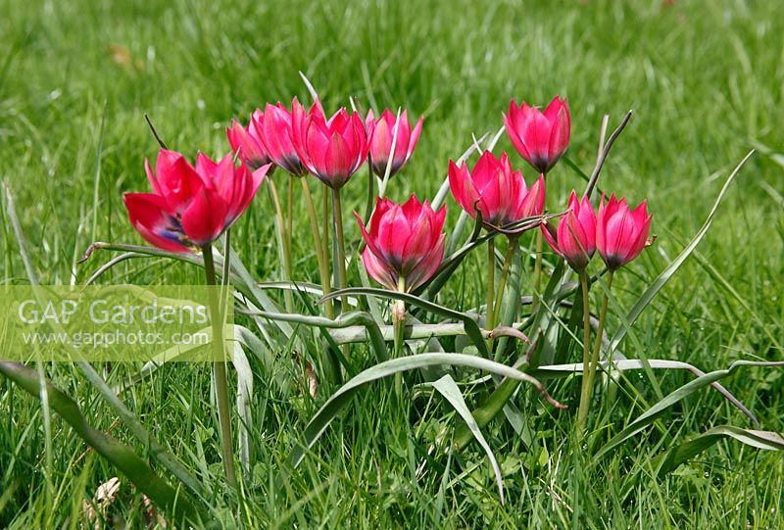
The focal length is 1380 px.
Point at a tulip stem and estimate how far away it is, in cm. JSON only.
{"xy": [220, 368], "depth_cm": 65.8}
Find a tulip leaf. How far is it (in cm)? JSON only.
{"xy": [392, 370], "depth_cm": 66.0}
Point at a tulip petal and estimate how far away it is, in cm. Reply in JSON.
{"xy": [154, 221], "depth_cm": 62.3}
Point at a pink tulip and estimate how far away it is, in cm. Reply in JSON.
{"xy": [191, 200], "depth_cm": 61.4}
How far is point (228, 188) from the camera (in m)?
0.618
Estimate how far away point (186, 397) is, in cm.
76.1
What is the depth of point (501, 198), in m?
0.708
